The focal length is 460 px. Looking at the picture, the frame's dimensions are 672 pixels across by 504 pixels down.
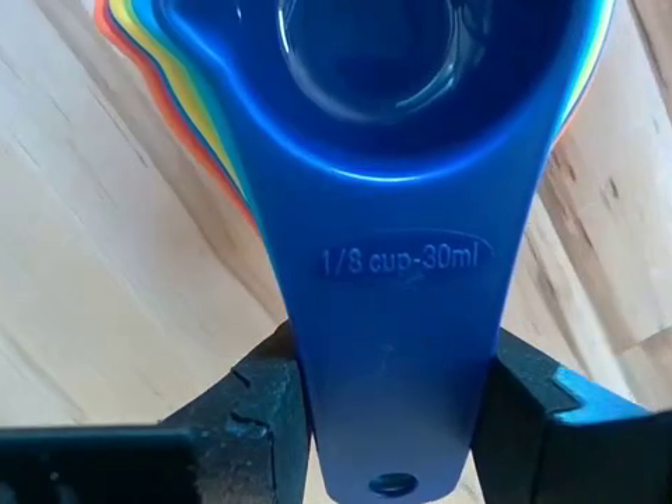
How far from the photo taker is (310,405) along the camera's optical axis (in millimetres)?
84

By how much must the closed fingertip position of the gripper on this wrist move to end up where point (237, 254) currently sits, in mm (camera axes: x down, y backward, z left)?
(-18, -39, 43)

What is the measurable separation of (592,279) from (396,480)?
10.0cm

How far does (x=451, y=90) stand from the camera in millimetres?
71

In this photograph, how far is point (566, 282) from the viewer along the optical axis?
15.2cm

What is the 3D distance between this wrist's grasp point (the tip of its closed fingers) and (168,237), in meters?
0.078

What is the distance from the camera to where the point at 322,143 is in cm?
6.8

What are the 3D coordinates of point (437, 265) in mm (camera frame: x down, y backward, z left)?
(2, -72, -16)

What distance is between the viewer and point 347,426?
0.087 meters

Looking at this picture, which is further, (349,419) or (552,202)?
(552,202)

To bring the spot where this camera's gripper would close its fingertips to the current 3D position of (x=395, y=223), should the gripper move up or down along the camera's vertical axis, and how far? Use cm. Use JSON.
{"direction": "up", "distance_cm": 2.3}

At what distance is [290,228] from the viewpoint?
0.069m

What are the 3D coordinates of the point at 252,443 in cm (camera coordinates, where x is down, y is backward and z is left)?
(2.2, -5.2, 0.9)

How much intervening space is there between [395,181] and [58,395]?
158mm

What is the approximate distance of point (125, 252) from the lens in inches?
5.79

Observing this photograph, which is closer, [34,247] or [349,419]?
[349,419]

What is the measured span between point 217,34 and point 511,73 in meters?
0.043

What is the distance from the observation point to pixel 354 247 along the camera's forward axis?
2.75 inches

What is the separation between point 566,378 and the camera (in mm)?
71

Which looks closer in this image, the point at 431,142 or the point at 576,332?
the point at 431,142

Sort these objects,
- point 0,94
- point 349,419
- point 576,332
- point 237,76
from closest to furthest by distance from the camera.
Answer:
1. point 237,76
2. point 349,419
3. point 0,94
4. point 576,332

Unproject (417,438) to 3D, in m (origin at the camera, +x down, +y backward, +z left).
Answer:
(0.037, -0.090, -0.016)

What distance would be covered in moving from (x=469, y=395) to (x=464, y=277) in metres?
0.024

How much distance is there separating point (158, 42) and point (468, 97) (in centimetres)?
4.6

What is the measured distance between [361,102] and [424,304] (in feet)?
0.112

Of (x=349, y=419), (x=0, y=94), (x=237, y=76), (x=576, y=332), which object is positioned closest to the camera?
(x=237, y=76)

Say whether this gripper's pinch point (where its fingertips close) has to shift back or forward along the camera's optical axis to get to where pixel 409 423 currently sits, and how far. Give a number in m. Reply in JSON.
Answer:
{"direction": "back", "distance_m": 0.021}
